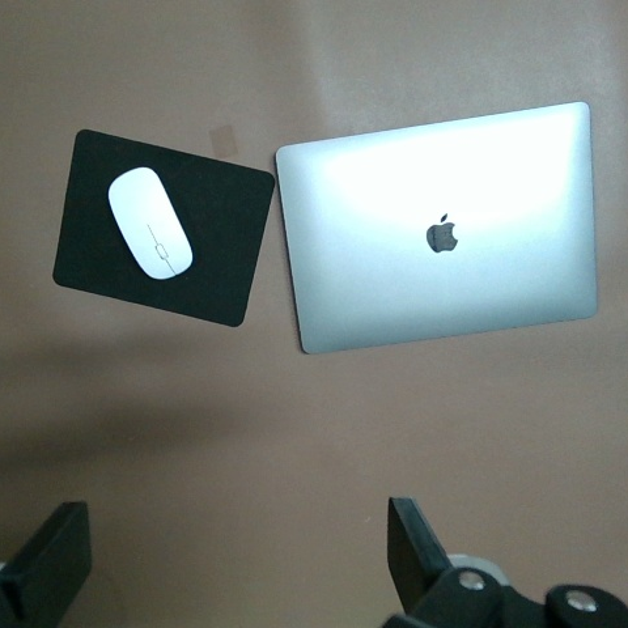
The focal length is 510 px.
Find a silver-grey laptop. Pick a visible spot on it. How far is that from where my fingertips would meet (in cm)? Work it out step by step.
Where the fingertips would meet: pixel (241, 511), depth ~ 16.4 cm
Silver-grey laptop: pixel (448, 228), depth ~ 49.9 cm
Forward = object depth - fingertip depth = 49.9 - 16.4 = 33.5 cm
Right of the fingertips ~ 18.2 cm
Down from the fingertips ~ -15.2 cm
Distance = sqrt(forward**2 + right**2 + down**2) = sqrt(33.5**2 + 18.2**2 + (-15.2)**2) = 41.0 cm
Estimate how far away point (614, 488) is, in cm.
54.5
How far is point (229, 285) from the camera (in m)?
0.524
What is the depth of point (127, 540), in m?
0.582
